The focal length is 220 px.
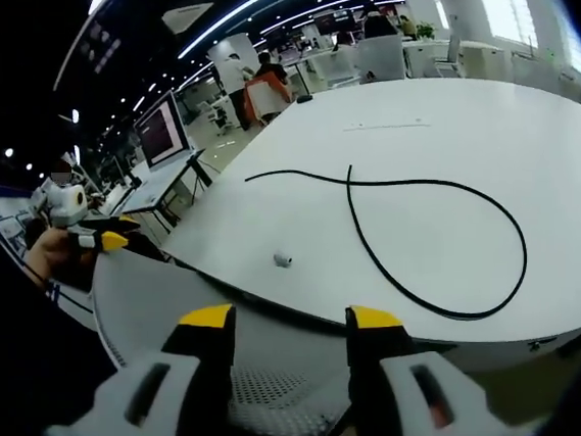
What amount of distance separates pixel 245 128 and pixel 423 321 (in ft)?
14.42

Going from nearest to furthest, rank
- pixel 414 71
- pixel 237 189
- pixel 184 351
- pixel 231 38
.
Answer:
1. pixel 184 351
2. pixel 237 189
3. pixel 414 71
4. pixel 231 38

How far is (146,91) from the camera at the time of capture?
4.08 m

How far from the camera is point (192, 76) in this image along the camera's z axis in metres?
4.34

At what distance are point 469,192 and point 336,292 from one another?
316mm

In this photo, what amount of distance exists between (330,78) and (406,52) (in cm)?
114.5

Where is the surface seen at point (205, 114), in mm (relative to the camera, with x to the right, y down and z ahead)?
(-2236, -2697, 4898)

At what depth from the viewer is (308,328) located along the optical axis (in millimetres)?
301

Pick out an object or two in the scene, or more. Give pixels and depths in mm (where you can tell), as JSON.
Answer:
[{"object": "gland", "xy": [282, 261], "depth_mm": 386}, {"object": "cable", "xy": [351, 184]}]

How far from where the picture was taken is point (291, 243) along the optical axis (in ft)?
1.36

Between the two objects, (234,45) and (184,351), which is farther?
(234,45)

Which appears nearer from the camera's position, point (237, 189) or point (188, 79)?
point (237, 189)

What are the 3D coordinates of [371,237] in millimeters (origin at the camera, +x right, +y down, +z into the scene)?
(136, 33, 347)

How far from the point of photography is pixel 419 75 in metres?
1.98

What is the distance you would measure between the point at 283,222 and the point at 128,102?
635.9 centimetres

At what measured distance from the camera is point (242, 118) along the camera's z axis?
3.86m

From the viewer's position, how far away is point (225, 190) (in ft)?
2.29

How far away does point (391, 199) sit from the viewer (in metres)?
0.38
